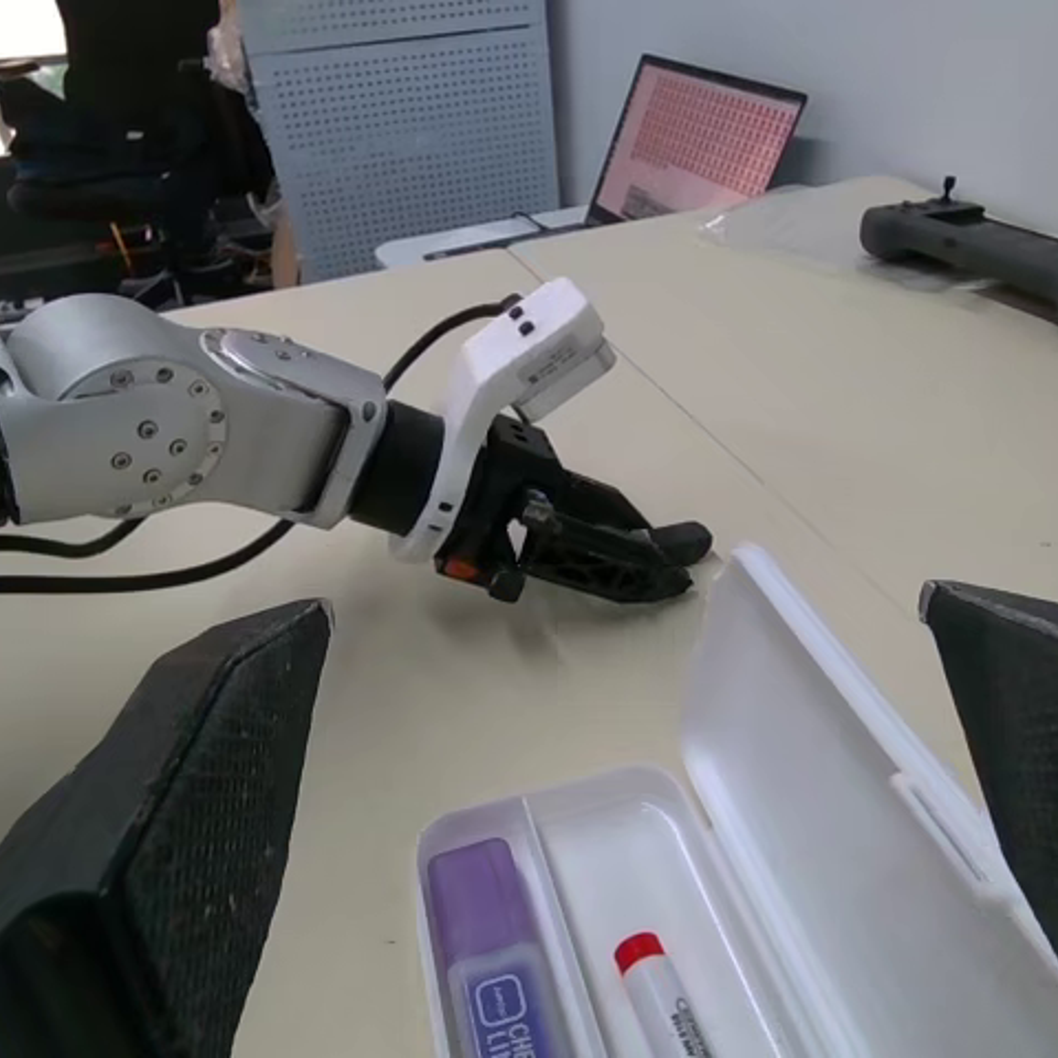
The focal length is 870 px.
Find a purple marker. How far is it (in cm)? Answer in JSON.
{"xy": [492, 953], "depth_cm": 24.2}
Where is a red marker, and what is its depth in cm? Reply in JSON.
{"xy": [653, 981], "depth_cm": 23.6}
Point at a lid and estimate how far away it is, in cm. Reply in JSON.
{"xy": [902, 931], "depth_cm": 18.6}
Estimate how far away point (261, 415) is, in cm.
27.8
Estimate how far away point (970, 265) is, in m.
0.612
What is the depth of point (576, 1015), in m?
0.231
